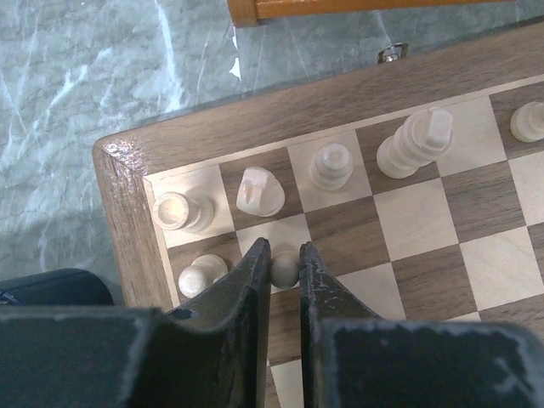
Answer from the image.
- I need to know which is nearer the camera, the surface at [280, 54] or the surface at [240, 360]. Return JSON.
- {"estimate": "surface at [240, 360]"}
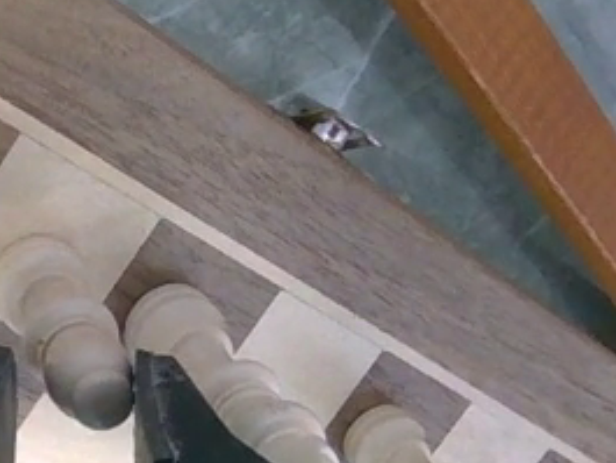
- I need to know which is nearer the camera, the surface at [43, 43] or the surface at [282, 315]. Return JSON.
- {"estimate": "surface at [43, 43]"}
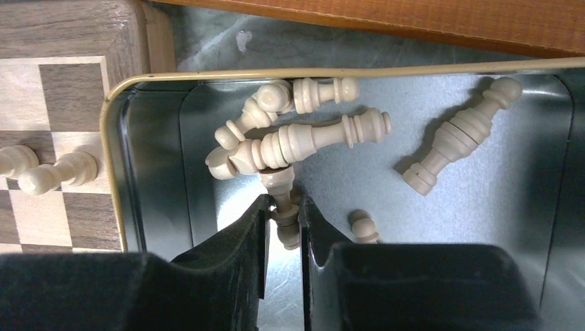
- I need to know which is nearer the camera, the surface at [508, 34] or the surface at [232, 23]. Return JSON.
- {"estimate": "surface at [508, 34]"}
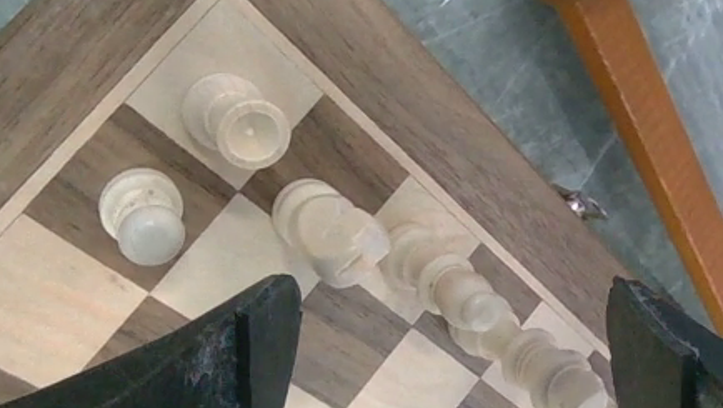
- I need to know which is nearer the camera, the surface at [169, 385] or the surface at [705, 174]. Return JSON.
- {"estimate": "surface at [169, 385]"}
